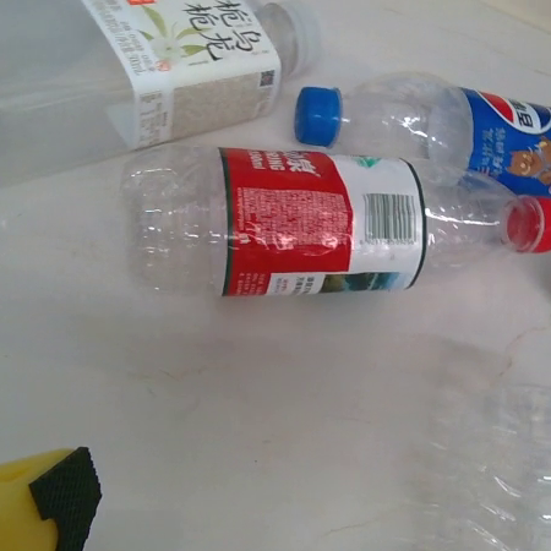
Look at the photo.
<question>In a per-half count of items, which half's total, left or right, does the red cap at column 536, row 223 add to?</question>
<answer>right</answer>
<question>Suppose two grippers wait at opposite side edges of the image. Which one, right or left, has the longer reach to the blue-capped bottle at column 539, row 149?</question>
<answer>left</answer>
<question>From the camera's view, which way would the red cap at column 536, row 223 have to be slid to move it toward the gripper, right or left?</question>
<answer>left</answer>
